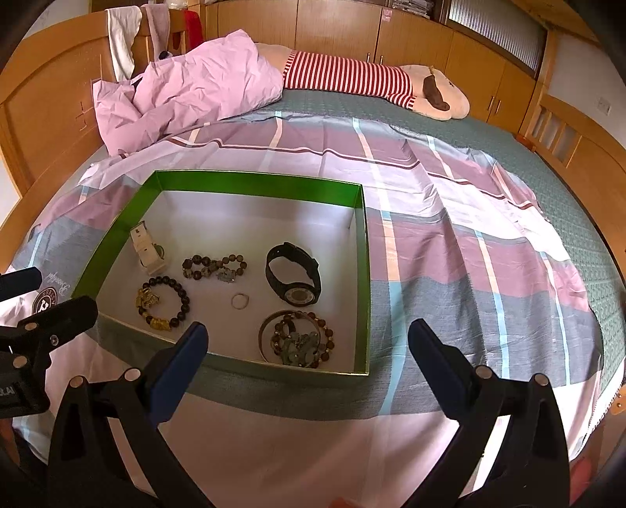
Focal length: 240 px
depth of the checked sheet at x=450, y=242
roughly 29.6 centimeters
depth of point x=400, y=361
roughly 21.0 centimeters
depth of point x=296, y=384
roughly 19.4 centimeters
depth of point x=247, y=274
roughly 26.4 centimeters
depth of point x=245, y=124
roughly 51.9 centimeters
depth of point x=200, y=338
roughly 9.6 centimeters
Estimate the camera's range to point x=138, y=366.
roughly 18.0 centimeters
